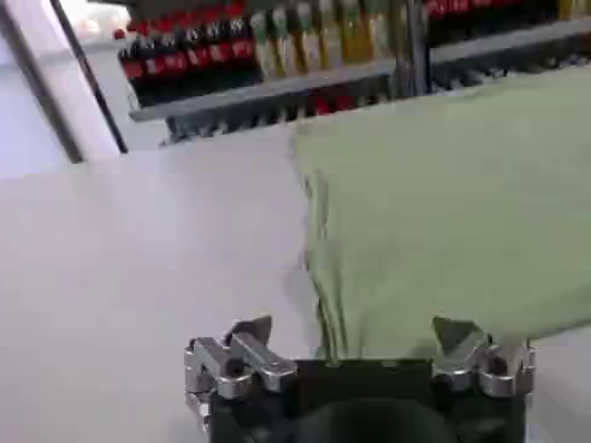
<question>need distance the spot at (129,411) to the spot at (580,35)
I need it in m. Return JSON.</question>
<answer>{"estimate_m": 1.812}</answer>
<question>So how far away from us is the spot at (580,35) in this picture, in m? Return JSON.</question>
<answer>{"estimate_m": 1.384}</answer>
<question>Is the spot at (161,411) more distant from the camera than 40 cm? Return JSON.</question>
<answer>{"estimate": false}</answer>
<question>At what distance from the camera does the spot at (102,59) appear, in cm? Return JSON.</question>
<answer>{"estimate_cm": 178.9}</answer>
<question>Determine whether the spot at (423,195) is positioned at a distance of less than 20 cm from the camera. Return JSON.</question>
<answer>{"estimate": false}</answer>
